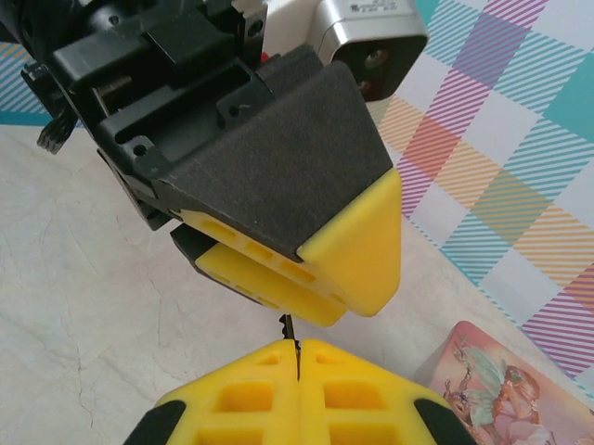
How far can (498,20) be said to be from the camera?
0.546 m

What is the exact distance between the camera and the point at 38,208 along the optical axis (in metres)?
0.432

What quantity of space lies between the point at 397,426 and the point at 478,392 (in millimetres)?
312

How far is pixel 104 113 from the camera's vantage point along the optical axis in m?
0.095

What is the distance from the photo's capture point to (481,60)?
573 millimetres

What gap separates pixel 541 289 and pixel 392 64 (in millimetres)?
518

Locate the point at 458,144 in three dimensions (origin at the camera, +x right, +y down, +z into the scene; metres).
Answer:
(0.281, -0.136, 0.617)

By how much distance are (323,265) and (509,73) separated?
60.4cm

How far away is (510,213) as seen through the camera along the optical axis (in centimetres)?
55.7

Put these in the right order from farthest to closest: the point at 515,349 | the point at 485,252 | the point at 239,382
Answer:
the point at 485,252 > the point at 515,349 > the point at 239,382

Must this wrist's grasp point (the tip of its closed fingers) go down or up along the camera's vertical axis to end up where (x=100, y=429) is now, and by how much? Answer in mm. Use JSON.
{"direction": "down", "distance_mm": 125}

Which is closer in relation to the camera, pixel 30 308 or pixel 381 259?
pixel 381 259

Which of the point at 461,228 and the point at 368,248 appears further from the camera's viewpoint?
the point at 461,228

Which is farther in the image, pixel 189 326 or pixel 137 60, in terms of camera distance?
pixel 189 326

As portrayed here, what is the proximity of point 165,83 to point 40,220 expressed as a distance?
411 millimetres

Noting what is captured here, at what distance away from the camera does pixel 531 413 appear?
0.313m

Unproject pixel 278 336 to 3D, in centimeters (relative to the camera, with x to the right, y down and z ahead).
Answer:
(-1.5, 12.3, 39.8)

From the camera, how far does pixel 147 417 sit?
60 millimetres

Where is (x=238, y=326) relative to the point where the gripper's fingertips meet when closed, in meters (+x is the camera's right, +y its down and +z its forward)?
(-0.059, 0.076, 0.299)

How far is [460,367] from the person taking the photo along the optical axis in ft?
1.075

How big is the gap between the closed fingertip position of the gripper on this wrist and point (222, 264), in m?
0.064

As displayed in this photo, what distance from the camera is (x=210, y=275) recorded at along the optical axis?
0.150 m

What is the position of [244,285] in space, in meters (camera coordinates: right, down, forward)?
(-0.019, 0.024, 0.146)

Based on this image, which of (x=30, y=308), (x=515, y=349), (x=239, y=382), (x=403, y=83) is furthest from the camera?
(x=403, y=83)

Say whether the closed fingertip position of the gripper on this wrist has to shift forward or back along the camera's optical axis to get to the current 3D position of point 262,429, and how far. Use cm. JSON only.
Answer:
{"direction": "back", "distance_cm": 3.5}

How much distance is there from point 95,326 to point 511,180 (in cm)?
58.4

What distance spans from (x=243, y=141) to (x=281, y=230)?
22mm
